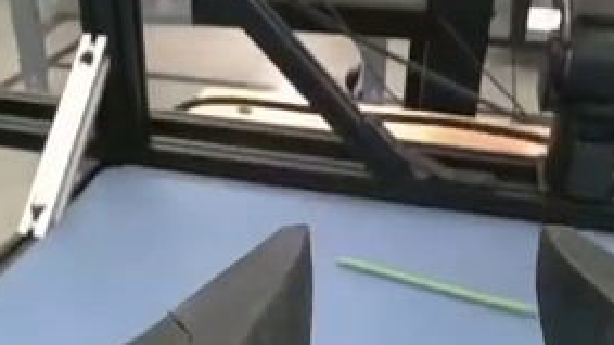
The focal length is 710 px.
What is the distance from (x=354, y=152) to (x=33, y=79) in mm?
2191

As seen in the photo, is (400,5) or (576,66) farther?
(400,5)

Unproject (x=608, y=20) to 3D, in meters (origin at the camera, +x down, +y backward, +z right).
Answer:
(-0.099, -0.437, 0.196)

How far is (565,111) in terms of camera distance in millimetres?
476

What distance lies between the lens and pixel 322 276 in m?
0.445

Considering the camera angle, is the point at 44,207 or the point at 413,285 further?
the point at 44,207

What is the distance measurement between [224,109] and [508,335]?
0.360m

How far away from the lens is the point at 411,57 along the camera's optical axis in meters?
0.848

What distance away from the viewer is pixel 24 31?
7.774ft

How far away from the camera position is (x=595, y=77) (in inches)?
17.47

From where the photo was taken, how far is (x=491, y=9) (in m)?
0.809

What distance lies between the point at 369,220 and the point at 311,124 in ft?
0.463

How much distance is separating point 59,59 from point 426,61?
85.29 inches

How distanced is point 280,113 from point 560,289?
557mm

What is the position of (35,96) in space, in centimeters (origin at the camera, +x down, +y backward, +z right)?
(-6.9, -64.3, -24.1)

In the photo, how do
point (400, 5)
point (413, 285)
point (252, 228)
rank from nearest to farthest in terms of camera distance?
point (413, 285), point (252, 228), point (400, 5)

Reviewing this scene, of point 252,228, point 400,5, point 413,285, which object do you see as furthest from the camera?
point 400,5

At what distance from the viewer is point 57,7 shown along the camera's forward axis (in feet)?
8.514

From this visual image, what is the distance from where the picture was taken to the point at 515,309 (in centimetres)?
41.4

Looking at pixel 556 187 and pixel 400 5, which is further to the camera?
pixel 400 5

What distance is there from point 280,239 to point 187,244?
38.7 cm

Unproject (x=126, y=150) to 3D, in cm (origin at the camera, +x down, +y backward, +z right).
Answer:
(-1.8, -56.5, -14.0)

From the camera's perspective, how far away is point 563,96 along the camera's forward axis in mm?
468
